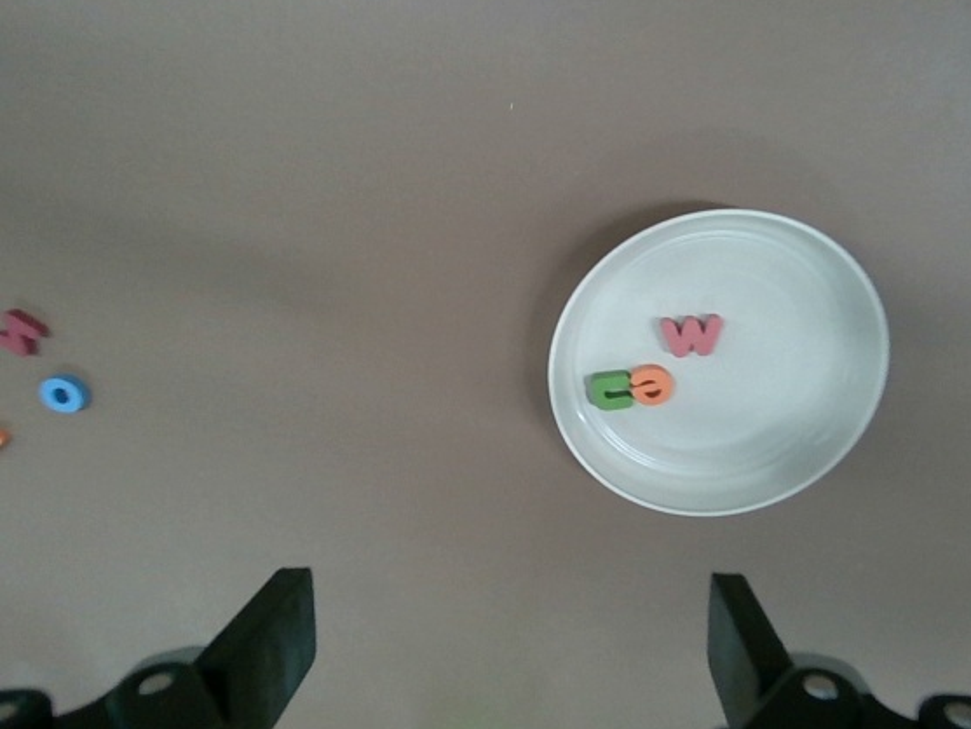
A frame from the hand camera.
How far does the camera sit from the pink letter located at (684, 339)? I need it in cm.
40.5
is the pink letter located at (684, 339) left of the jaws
nope
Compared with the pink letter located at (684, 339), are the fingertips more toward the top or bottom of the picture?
bottom
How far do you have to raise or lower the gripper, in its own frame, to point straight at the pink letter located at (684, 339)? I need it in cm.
up: 3.4
